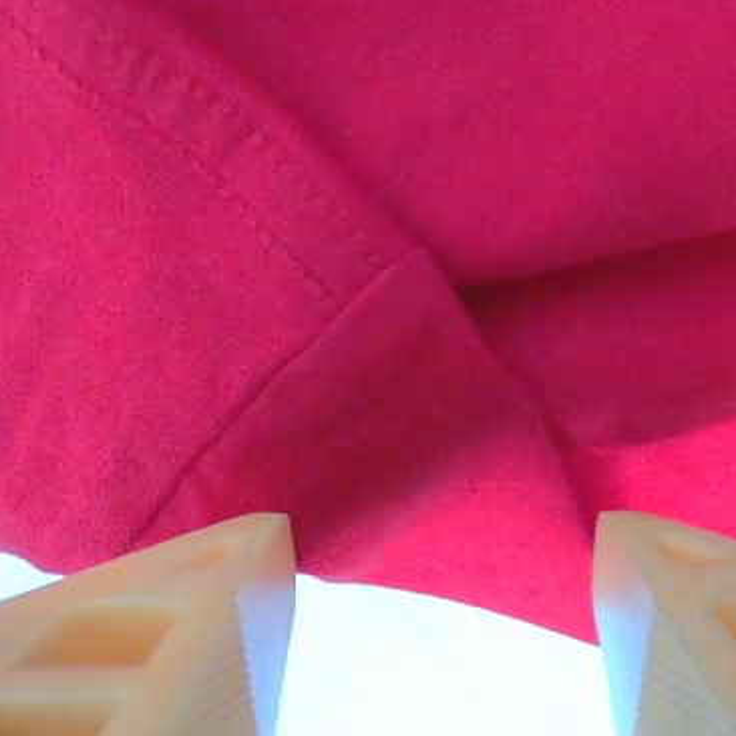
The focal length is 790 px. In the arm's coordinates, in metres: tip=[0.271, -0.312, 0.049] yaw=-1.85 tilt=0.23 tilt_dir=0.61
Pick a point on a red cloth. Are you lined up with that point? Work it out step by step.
Red cloth: pixel (441, 167)
Going straight down, the gripper lands at: (455, 508)
Offset right in the image ≈ -0.002 m
Offset up in the image ≈ 0.044 m
Image right, in the arm's axes = (cos(yaw), sin(yaw)) = (cos(-1.85), sin(-1.85)) = (-0.276, -0.961)
Image up, in the arm's axes = (-sin(yaw), cos(yaw)) = (0.961, -0.276)
Move = offset right · image right + offset up · image up = -0.002 · (-0.276, -0.961) + 0.044 · (0.961, -0.276) = (0.043, -0.010) m
New position = tip + move = (0.271, -0.312) + (0.043, -0.010) = (0.314, -0.322) m
Length of the move = √(0.043² + (-0.010)²) = 0.044 m
Lined up (within 0.02 m)? 0.044 ≥ 0.02, so no
